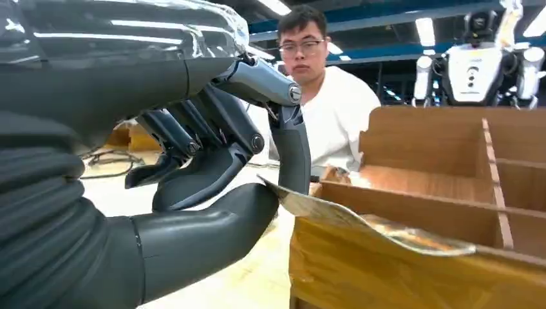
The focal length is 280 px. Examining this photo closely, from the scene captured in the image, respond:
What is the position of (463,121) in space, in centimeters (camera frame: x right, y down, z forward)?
(16.4, -3.0, 24.0)

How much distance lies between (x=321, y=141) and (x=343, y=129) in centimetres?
8.8

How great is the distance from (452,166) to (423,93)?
6.359 ft

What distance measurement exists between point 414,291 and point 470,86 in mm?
2019

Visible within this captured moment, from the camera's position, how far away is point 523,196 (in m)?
0.168

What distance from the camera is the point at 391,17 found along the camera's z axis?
12.782ft

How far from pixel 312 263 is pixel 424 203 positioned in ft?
0.235

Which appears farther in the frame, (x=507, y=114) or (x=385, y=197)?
(x=507, y=114)

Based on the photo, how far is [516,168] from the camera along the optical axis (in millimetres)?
168

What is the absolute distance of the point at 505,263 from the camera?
11.2 cm

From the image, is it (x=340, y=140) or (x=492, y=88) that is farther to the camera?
(x=492, y=88)

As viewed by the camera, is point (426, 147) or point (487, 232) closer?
point (487, 232)

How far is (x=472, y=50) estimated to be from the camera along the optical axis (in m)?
1.705

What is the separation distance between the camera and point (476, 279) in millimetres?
116

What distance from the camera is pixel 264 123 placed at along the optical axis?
778mm

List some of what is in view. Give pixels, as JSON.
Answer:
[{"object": "card", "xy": [360, 221]}]

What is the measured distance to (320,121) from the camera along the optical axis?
989 mm

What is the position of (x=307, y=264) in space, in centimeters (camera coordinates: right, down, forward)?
(1.7, 6.3, 15.9)
